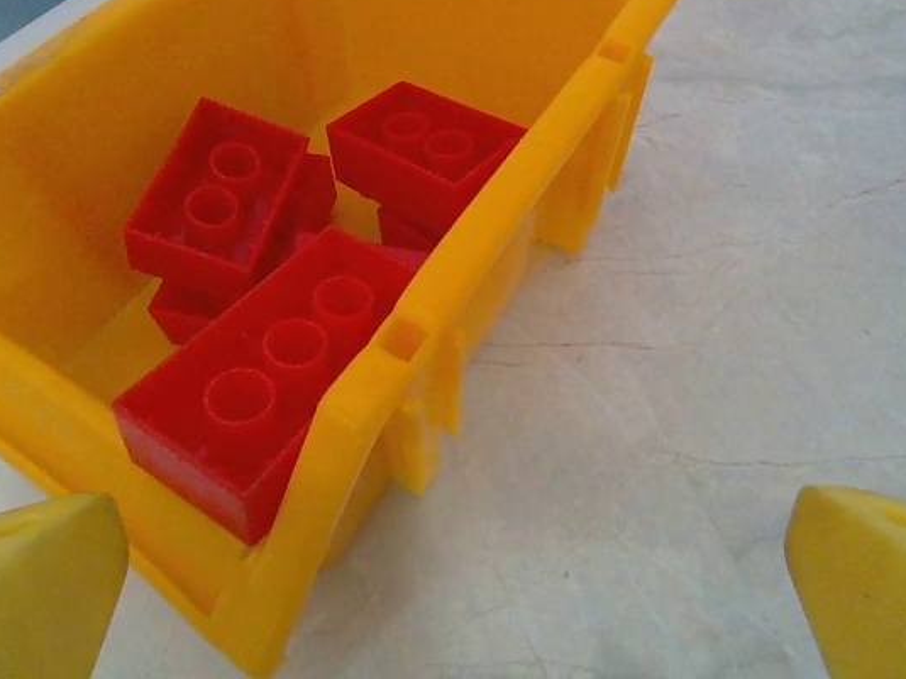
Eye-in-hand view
1. Give me the depth of the orange bin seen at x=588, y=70.
roughly 15.0 centimeters
2. From the wrist cam's point of view, where is the orange bin relative to the gripper's aim, horizontally and vertically?
3.1 centimeters to the right, 4.8 centimeters up
